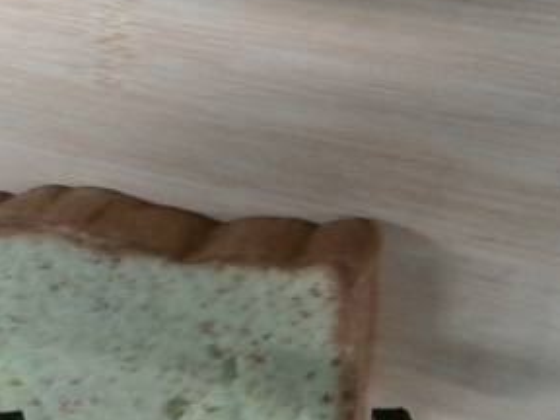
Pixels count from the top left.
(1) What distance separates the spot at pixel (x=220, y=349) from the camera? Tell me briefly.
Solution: Roughly 18.7 cm.
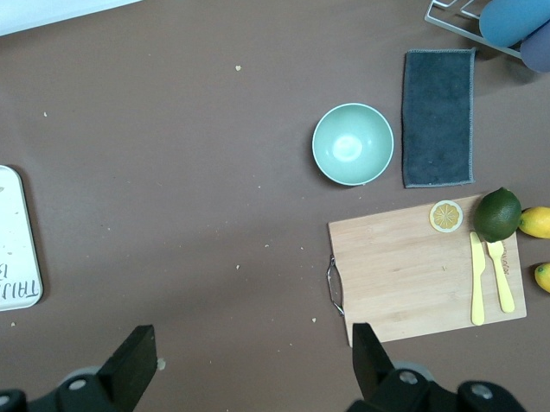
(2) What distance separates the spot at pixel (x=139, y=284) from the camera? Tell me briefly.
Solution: Roughly 61.8 cm.
